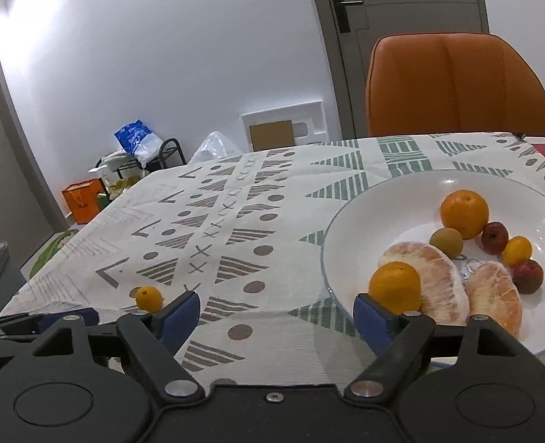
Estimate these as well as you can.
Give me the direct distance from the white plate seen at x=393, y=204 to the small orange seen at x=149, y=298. Around 0.23 m
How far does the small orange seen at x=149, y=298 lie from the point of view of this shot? Around 0.26 m
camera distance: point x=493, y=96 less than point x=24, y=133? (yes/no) Yes
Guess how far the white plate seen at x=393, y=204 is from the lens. Around 0.27 m
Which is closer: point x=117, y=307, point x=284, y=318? Point x=284, y=318
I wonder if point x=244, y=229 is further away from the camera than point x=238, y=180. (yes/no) No
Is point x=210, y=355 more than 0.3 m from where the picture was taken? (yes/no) No
